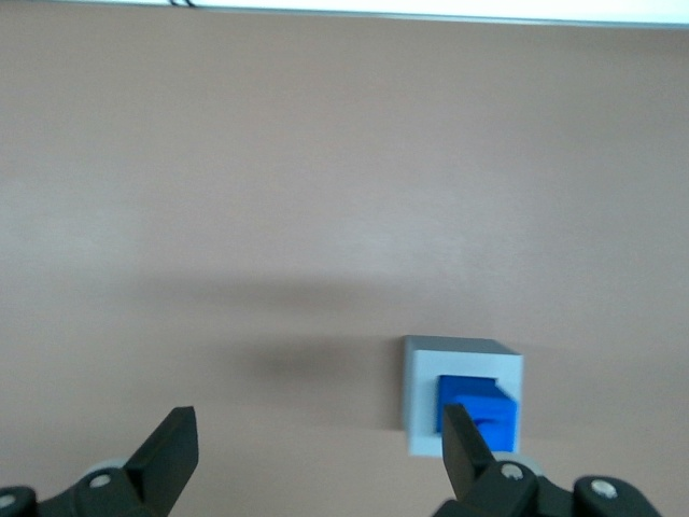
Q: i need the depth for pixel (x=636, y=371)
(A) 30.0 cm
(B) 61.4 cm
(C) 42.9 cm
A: (C) 42.9 cm
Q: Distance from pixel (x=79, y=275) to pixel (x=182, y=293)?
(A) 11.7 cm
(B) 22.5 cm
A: (A) 11.7 cm
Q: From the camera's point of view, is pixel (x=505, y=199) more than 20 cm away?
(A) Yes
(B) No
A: (A) Yes
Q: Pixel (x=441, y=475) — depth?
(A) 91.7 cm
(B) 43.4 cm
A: (B) 43.4 cm
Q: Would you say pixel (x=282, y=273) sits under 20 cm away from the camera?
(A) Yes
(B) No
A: (B) No
